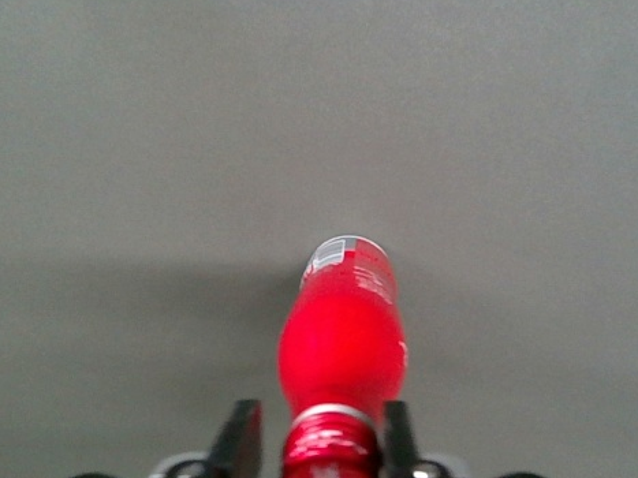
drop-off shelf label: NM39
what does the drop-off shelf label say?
the drop-off shelf label says NM39.
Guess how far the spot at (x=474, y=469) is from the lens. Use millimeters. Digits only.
340
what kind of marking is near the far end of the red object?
a white barcode-like label
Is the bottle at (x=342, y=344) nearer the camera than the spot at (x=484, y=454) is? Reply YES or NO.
YES
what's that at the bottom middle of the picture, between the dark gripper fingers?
a red bottle
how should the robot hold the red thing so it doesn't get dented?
gently, without squeezing hard
